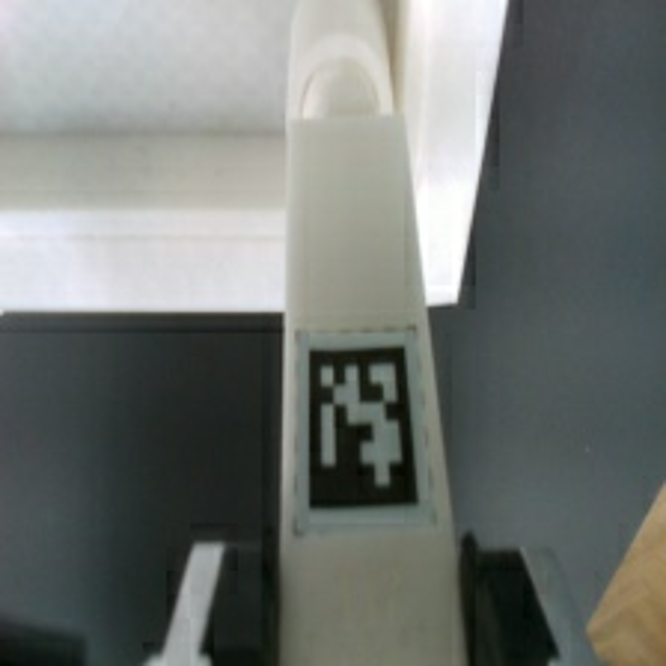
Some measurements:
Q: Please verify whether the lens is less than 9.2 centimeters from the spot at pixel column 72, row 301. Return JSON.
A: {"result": false}
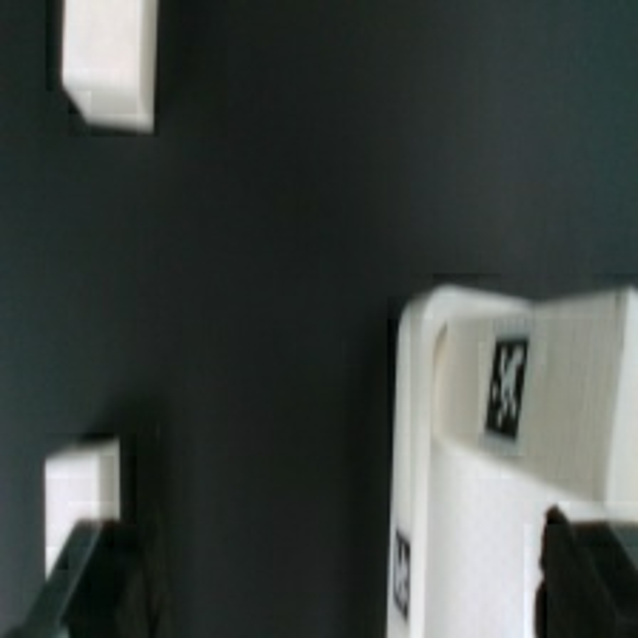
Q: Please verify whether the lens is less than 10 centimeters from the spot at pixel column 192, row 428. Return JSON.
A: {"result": false}
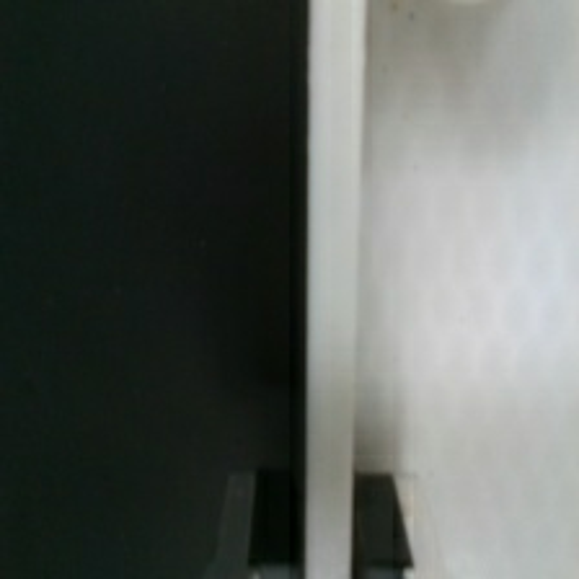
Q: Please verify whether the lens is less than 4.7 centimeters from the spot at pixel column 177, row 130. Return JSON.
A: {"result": false}
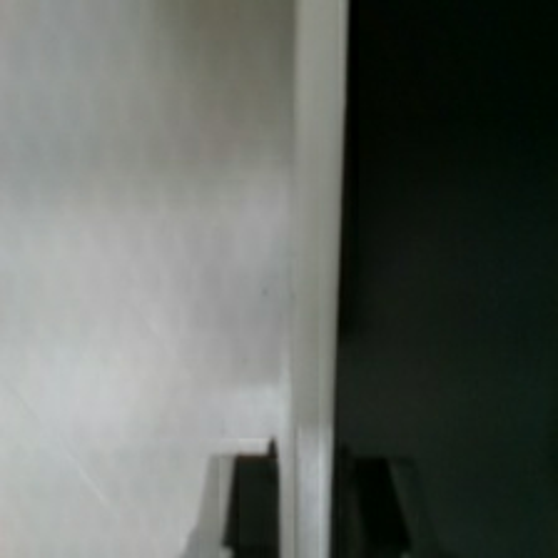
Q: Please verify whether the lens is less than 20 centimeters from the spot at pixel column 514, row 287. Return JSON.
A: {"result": true}
